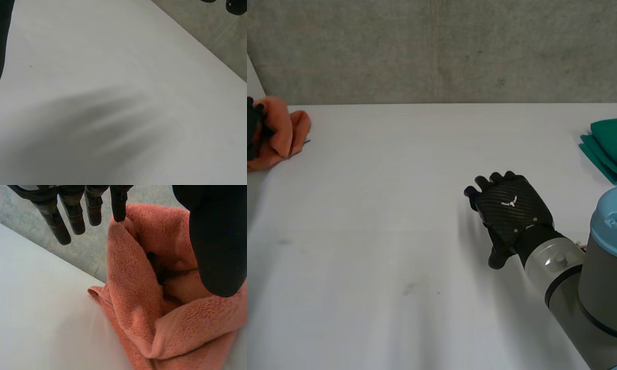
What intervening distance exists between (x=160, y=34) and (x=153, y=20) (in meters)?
0.077

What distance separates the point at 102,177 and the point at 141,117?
102 millimetres

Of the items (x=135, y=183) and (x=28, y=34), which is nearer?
(x=135, y=183)

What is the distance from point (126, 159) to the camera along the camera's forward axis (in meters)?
0.239

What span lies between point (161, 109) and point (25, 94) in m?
0.171

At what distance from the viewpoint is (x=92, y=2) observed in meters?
0.489

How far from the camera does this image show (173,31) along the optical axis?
2.134 feet

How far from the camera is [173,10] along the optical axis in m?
0.756

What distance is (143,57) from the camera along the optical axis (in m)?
0.421

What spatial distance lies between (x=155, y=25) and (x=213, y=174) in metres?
0.397

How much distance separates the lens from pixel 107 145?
23.9 centimetres

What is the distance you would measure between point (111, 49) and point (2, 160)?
0.241 meters

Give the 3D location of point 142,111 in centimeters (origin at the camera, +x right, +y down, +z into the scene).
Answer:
(2.2, 2.1, 30.9)

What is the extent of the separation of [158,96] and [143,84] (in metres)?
0.027

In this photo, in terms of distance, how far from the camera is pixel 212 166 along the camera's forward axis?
302 millimetres

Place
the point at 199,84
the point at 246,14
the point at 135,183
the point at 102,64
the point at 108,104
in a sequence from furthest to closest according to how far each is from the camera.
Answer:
the point at 246,14 > the point at 199,84 > the point at 102,64 > the point at 108,104 > the point at 135,183

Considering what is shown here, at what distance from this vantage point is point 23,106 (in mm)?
220

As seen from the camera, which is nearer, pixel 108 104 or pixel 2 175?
pixel 2 175

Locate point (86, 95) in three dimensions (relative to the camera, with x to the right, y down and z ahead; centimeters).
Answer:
(-3.9, 0.2, 27.6)

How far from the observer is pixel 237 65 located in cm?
67.7

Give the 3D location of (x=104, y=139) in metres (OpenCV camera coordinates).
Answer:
(-0.017, 0.043, 0.243)

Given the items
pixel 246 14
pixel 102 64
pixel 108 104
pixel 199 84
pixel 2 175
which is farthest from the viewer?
pixel 246 14

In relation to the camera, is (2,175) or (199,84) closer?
(2,175)
